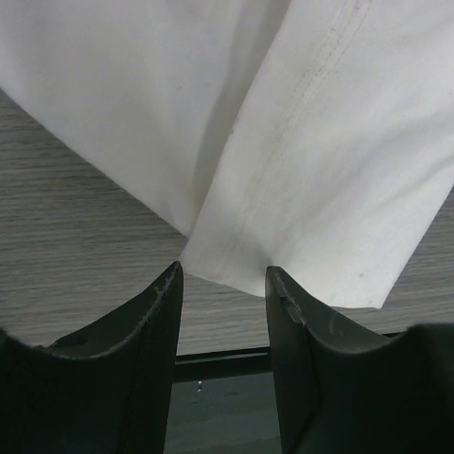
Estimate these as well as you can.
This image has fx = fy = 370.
> The cloth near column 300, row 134: still ahead of the fingertips after they advance 0.04 m in the direction they face?
No.
> How big is the sideways gap from the hand to the cloth, and which way? Reply in plain English.
For the fingers to line up with the cloth, the hand should shift 0.027 m right.
